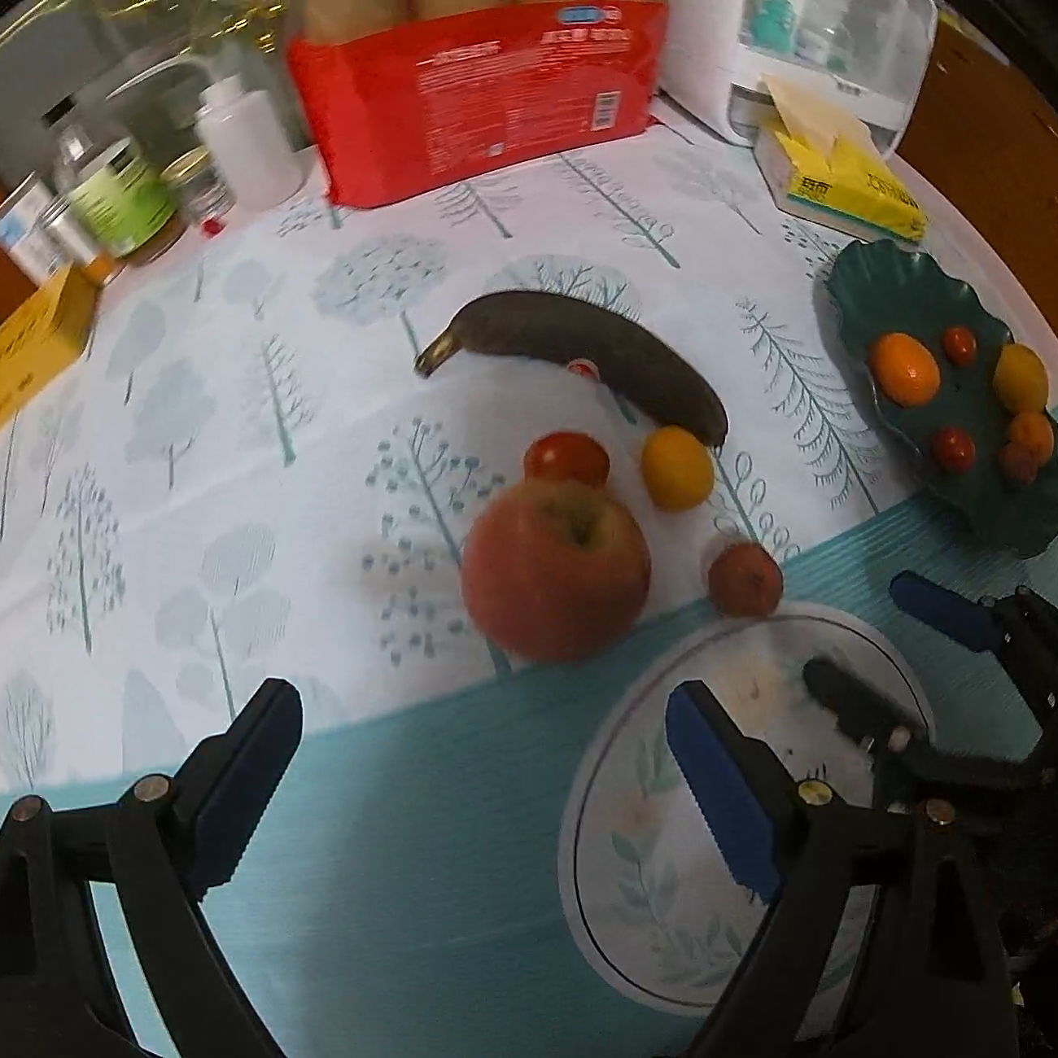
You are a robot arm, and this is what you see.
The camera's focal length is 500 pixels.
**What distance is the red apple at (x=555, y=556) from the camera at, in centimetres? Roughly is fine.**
about 15 centimetres

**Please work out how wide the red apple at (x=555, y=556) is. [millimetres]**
about 63 millimetres

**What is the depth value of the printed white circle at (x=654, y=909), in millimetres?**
about 162 millimetres

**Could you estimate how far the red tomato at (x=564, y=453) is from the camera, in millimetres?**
about 195 millimetres

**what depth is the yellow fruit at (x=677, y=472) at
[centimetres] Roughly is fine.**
about 19 centimetres

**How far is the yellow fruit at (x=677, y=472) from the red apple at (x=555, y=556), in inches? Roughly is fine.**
about 3 inches

